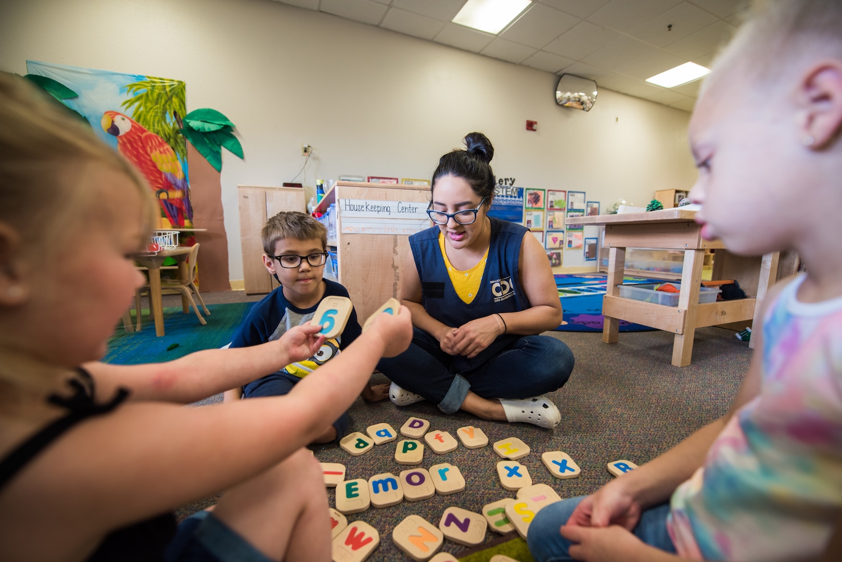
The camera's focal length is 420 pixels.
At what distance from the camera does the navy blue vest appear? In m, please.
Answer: About 1.29 m
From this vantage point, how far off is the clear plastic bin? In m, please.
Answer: About 1.78 m
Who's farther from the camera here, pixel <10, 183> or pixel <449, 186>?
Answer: Pixel <449, 186>
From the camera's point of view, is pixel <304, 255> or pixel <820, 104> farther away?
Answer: Pixel <304, 255>
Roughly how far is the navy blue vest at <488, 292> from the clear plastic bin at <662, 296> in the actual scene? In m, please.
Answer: About 0.95 m
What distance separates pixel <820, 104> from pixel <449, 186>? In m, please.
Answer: About 0.84 m
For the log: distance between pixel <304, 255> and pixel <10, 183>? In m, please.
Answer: About 0.79 m
